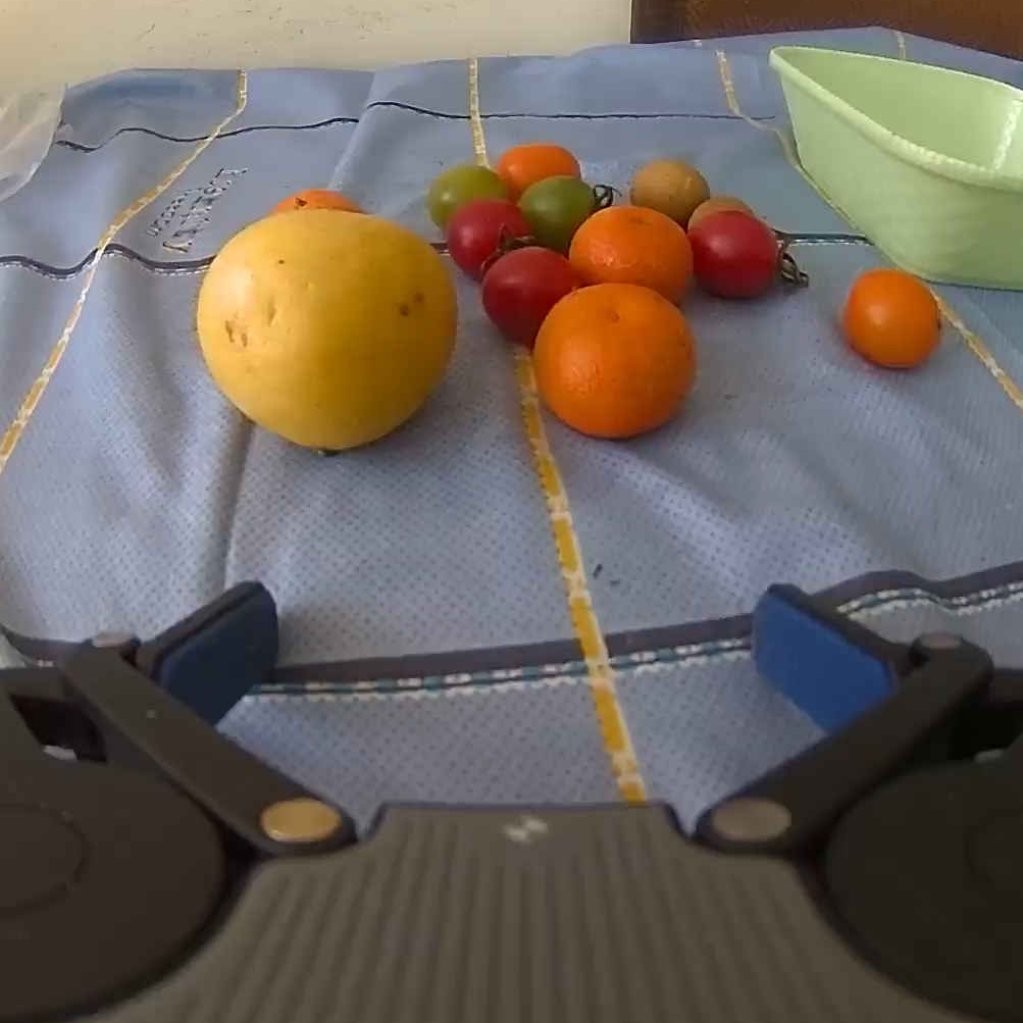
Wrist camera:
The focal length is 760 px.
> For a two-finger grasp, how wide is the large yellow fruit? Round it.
It measures about 2 in.
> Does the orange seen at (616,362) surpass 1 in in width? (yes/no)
yes
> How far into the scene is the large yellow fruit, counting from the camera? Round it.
I'd estimate 6 in.
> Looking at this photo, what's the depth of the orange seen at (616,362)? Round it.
7 in or so.
